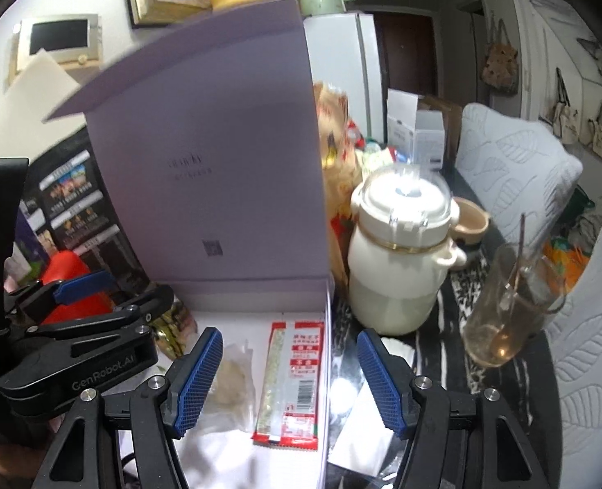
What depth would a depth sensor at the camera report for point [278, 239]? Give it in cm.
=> 22.7
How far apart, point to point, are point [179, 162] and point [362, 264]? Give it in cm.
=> 17.7
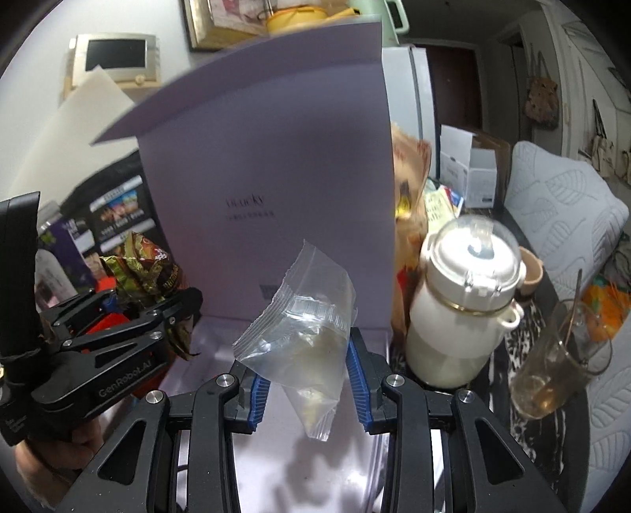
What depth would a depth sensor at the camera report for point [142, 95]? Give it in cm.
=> 32.3
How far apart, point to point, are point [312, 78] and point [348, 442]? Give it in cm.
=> 28.4
